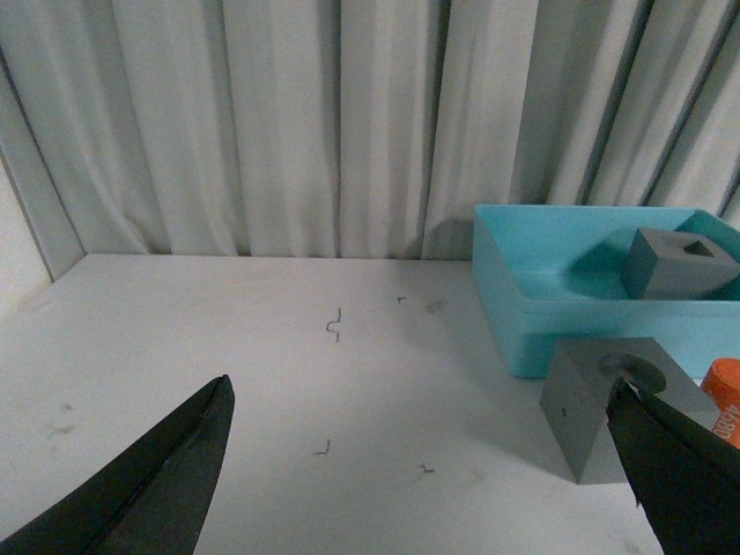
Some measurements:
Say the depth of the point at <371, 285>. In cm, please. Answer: 63.0 cm
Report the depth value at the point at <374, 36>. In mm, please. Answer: 511 mm
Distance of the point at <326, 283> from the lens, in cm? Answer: 63.2 cm
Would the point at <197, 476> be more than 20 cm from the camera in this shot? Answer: No
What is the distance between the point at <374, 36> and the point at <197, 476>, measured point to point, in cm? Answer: 53.0 cm
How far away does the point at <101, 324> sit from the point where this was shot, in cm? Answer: 55.3 cm
